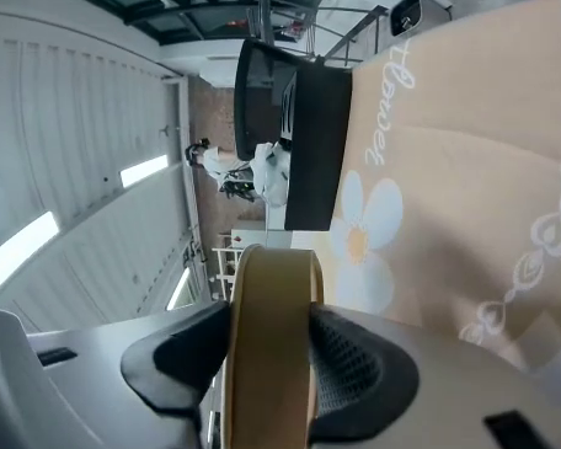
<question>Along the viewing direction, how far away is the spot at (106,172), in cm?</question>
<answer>Close to 210.7 cm.</answer>
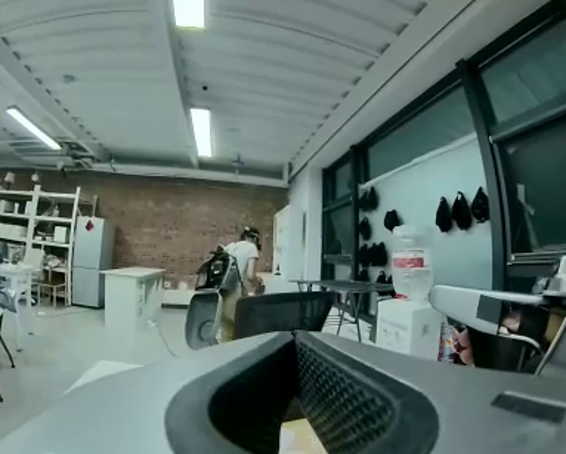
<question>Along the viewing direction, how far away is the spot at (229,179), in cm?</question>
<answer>Close to 518.2 cm.</answer>
